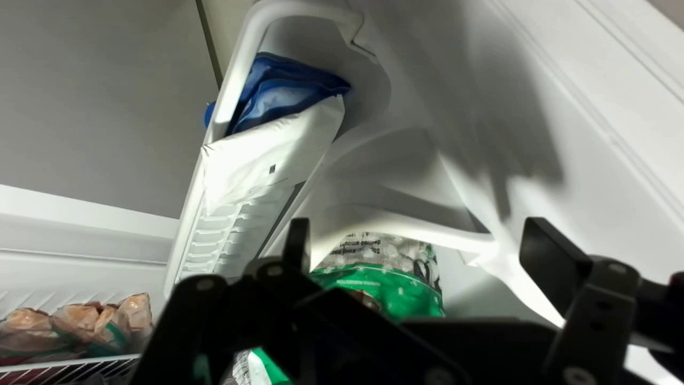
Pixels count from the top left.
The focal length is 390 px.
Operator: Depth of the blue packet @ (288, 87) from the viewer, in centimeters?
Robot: Looks like 35.6 cm.
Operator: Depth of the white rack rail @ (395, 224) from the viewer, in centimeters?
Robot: The camera is 18.3 cm from the white rack rail @ (395, 224).
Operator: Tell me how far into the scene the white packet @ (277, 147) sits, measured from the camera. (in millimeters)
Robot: 352 mm or so.
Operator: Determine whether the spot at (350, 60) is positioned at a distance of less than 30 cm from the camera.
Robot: No.
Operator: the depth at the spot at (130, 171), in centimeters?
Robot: I'd estimate 68.6 cm.
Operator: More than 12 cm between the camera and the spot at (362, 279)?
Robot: Yes.
